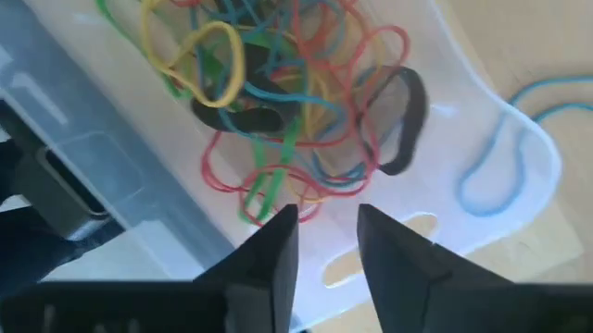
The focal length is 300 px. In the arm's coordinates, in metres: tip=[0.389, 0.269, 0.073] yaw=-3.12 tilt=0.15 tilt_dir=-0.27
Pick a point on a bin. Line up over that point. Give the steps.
Bin: at (482, 120)
Going straight down, the gripper lands at: (332, 161)
Gap right in the picture: about 0.081 m
Gap up in the picture: about 0.024 m
Picture right, in the arm's axes = (cos(yaw), sin(yaw)) = (cos(-3.12), sin(-3.12)) = (-1.000, -0.022)
Picture up, in the arm's axes = (-sin(yaw), cos(yaw)) = (0.022, -1.000)
Move = gap right * picture right + gap up * picture up = 0.081 * (-1.000, -0.022) + 0.024 * (0.022, -1.000) = (-0.080, -0.026) m
Goal = tip + move = (0.389, 0.269) + (-0.080, -0.026) = (0.309, 0.243) m
Length of the move = sqrt((-0.080)^2 + (-0.026)^2) = 0.084 m
Lined up already (within 0.02 m)? 0.084 >= 0.02, so no
